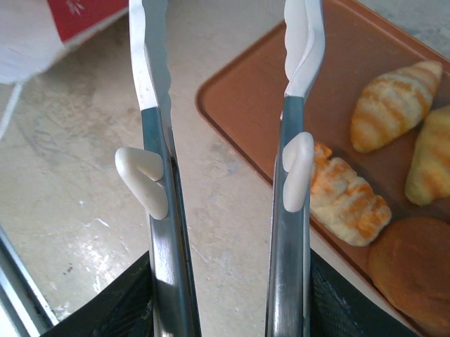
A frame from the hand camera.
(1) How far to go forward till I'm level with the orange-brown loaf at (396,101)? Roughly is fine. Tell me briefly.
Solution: To be level with the orange-brown loaf at (396,101), the gripper must still advance 22cm.
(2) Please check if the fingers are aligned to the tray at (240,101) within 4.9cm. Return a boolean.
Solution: true
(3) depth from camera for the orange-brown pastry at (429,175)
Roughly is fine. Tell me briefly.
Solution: The range from the camera to the orange-brown pastry at (429,175) is 28cm.
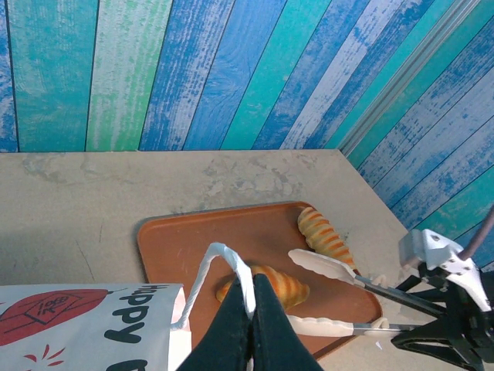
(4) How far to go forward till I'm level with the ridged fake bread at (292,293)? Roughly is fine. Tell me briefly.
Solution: To be level with the ridged fake bread at (292,293), the gripper must still advance 26cm.
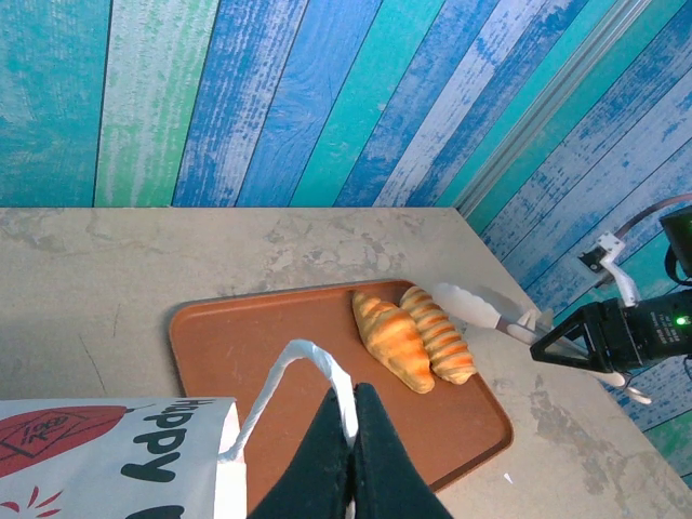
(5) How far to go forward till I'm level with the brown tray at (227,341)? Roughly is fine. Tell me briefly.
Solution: To be level with the brown tray at (227,341), the gripper must still advance 29cm.
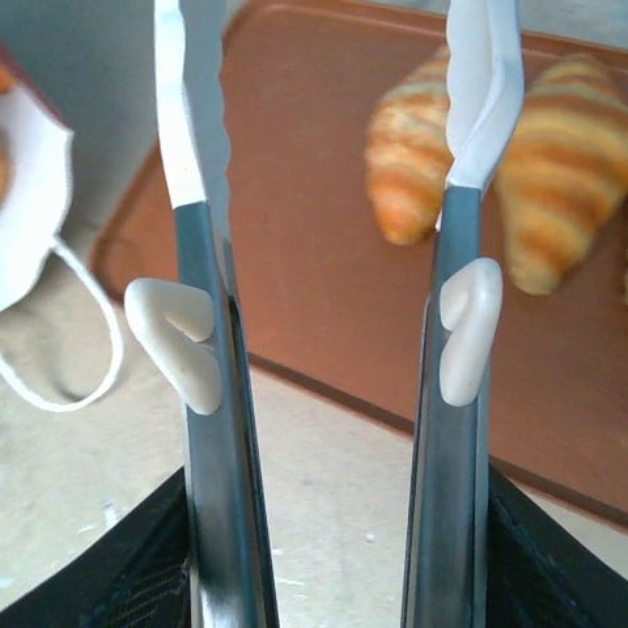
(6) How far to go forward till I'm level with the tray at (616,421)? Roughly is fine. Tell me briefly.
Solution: To be level with the tray at (616,421), the gripper must still advance 13cm.
